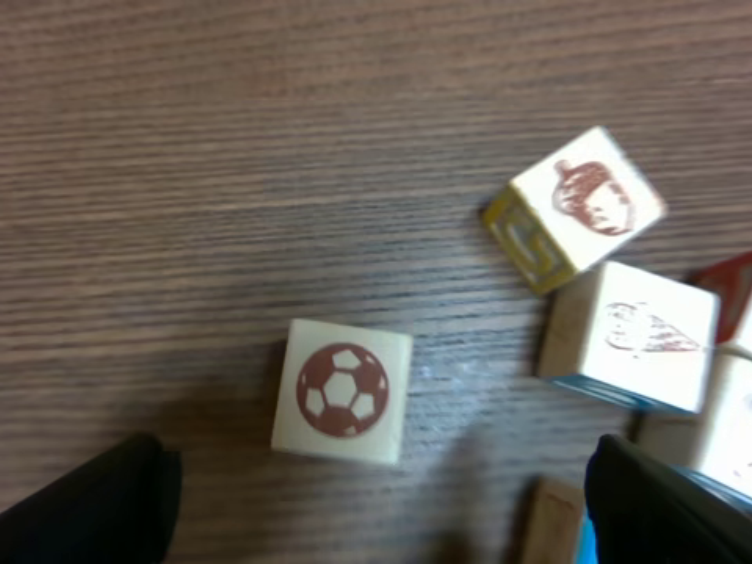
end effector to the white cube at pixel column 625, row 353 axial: 3.2 centimetres
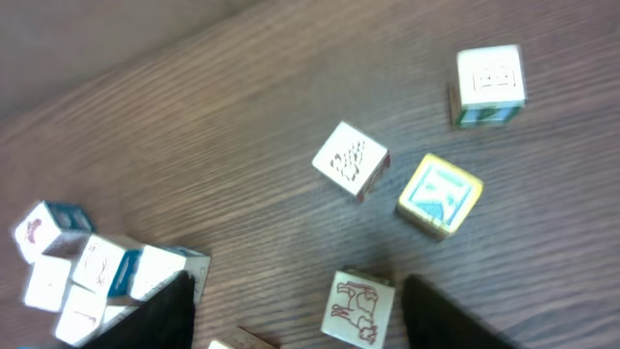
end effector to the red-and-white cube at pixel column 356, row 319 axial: 3.4 centimetres
